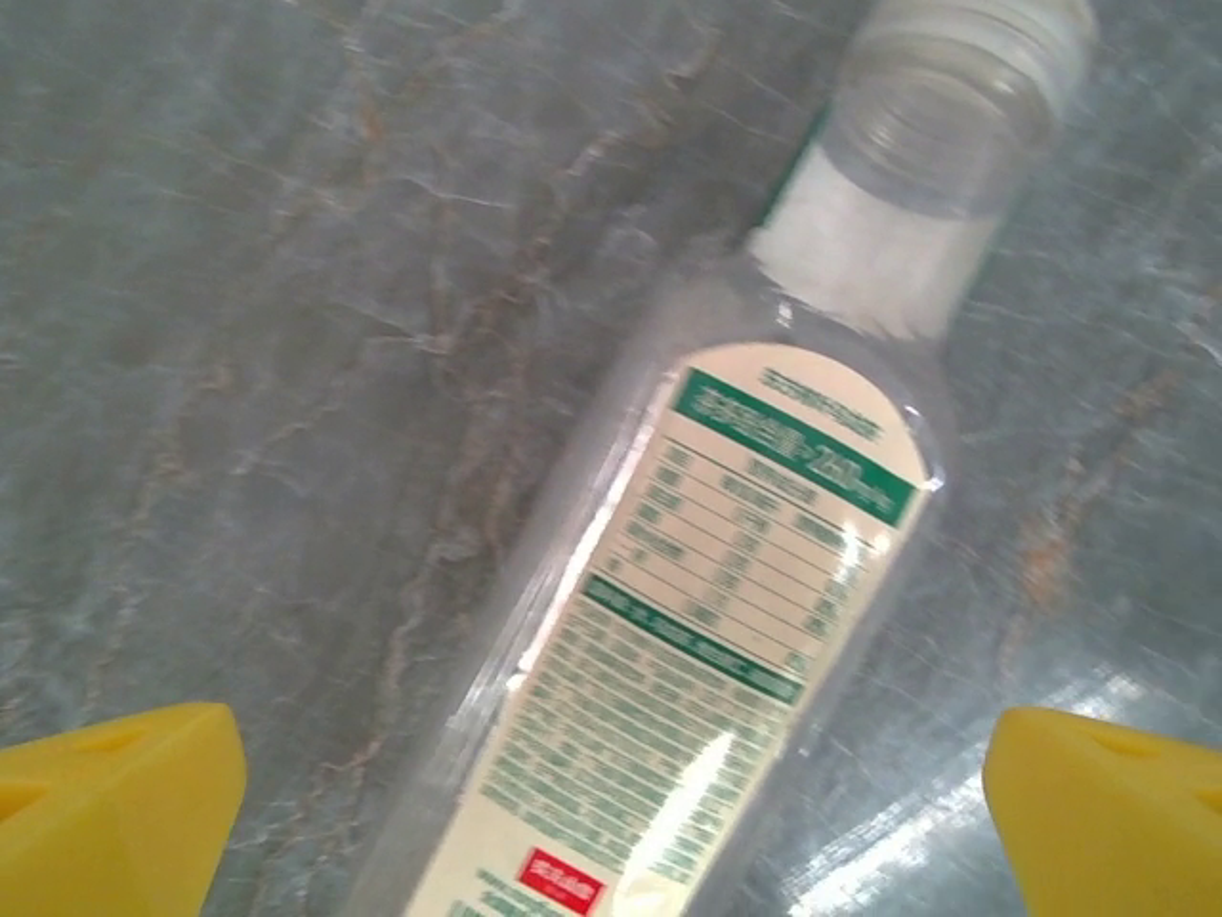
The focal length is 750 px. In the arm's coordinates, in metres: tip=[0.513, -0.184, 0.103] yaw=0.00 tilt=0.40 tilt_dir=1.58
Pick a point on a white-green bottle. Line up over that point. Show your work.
White-green bottle: pixel (739, 501)
Spot straight below the gripper: (613, 685)
Offset right in the picture ~ 0.019 m
Offset up in the picture ~ 0.027 m
Picture right, in the arm's axes = (cos(yaw), sin(yaw)) = (cos(0.00), sin(0.00)) = (1.000, 0.000)
Picture up, in the arm's axes = (-sin(yaw), cos(yaw)) = (0.000, 1.000)
Move = offset right * picture right + offset up * picture up = 0.019 * (1.000, 0.000) + 0.027 * (0.000, 1.000) = (0.019, 0.027) m
Target = tip + move = (0.513, -0.184) + (0.019, 0.027) = (0.532, -0.157) m
Distance to move = sqrt(0.019**2 + 0.027**2) = 0.033 m
Lined up before moving (within 0.02 m)? 0.033 >= 0.02, so no
